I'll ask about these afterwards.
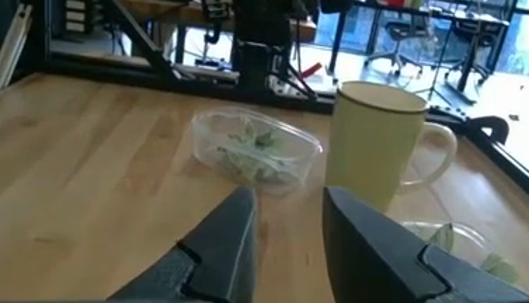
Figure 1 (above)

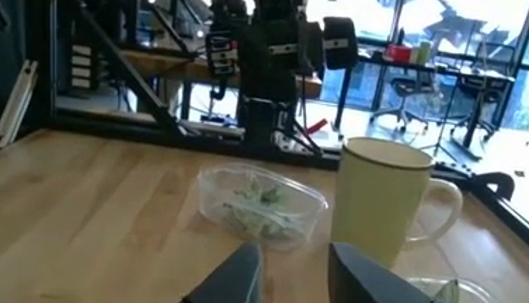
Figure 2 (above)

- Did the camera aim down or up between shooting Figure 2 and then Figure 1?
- down
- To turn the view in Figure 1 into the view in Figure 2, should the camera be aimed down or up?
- up
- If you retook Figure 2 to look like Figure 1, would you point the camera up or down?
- down
